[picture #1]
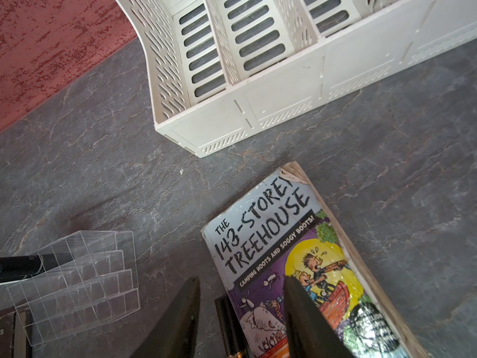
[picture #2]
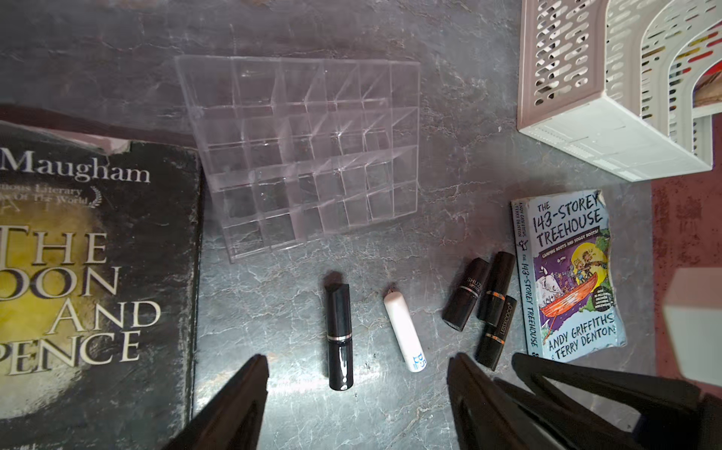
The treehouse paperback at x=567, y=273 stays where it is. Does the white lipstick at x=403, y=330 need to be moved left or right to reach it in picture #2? right
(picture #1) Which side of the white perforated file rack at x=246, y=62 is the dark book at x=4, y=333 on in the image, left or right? left
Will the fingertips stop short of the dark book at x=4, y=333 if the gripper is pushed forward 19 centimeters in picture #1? no
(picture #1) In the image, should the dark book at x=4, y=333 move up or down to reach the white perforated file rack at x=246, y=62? up
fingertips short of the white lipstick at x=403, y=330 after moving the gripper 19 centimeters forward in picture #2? no
